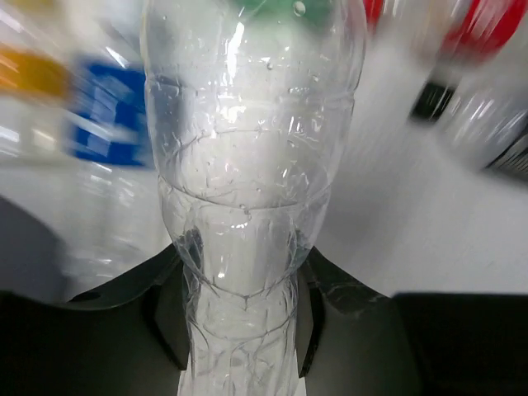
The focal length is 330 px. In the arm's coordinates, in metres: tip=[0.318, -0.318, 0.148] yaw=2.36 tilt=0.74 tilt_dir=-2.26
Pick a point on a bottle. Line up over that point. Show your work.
Bottle: at (34, 33)
Spot straight below the gripper: (266, 199)
Offset right in the image ≈ -0.190 m
Offset up in the image ≈ 0.136 m
Image right, in the arm's axes = (cos(yaw), sin(yaw)) = (cos(2.36), sin(2.36)) = (-0.710, 0.704)
Image up, in the arm's axes = (-sin(yaw), cos(yaw)) = (-0.704, -0.710)
Move = offset right * image right + offset up * image up = -0.190 * (-0.710, 0.704) + 0.136 * (-0.704, -0.710) = (0.039, -0.230) m
Target = tip + move = (0.318, -0.318) + (0.039, -0.230) = (0.357, -0.548) m
Distance to move = sqrt(0.039^2 + (-0.230)^2) = 0.233 m
Lined up to begin with (within 0.02 m)? 0.233 >= 0.02, so no
